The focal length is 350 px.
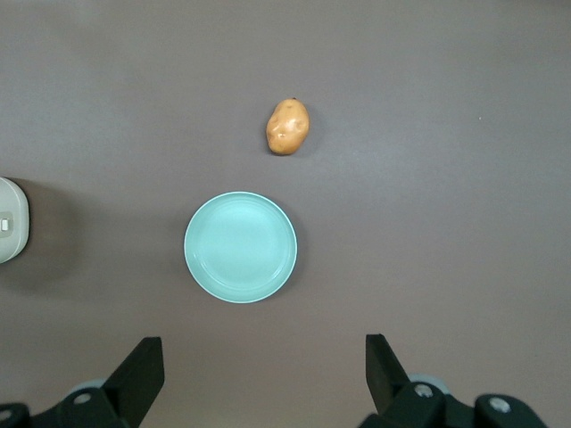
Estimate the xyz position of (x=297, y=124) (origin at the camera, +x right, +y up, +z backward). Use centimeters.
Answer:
(1.3, 14.5, -55.2)

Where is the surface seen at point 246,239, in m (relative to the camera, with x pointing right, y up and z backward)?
(-0.076, -0.044, -0.615)

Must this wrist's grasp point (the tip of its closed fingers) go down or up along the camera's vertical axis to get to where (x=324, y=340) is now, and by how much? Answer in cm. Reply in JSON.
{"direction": "down", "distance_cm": 18.1}

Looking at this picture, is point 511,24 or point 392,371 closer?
point 392,371

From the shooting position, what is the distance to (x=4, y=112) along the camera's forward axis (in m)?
0.61

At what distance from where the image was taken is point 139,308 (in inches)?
25.28

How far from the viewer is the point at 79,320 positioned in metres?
0.65

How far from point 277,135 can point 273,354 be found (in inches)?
15.76

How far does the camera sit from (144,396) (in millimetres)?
121

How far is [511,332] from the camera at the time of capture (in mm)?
631

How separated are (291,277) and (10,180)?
546 mm

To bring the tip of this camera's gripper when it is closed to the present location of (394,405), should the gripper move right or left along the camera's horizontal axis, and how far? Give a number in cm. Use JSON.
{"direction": "right", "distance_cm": 3.8}

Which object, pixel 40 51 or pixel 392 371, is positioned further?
pixel 40 51

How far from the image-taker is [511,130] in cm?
59.7

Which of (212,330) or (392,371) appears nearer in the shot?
(392,371)

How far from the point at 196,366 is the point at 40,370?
305 millimetres

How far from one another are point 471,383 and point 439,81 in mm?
560

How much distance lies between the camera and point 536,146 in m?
0.60

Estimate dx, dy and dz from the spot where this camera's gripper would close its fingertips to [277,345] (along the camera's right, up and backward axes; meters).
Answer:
(-0.014, -0.192, -0.488)

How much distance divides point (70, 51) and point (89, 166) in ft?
0.67

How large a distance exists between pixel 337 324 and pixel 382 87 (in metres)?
0.43

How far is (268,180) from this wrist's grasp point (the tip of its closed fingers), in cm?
47.4

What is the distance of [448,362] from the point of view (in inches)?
25.17

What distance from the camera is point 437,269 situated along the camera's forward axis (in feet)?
2.04

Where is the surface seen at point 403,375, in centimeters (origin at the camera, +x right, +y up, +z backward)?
(3.6, -5.1, -10.7)
